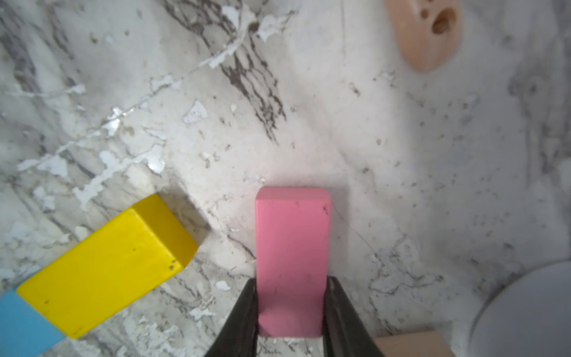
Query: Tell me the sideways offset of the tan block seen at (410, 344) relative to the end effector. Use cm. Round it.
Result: right: 6 centimeters
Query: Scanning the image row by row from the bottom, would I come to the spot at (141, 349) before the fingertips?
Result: yes
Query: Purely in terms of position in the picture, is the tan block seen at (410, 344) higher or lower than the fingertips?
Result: lower
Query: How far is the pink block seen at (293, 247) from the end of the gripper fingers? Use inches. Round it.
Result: approx. 1 inch
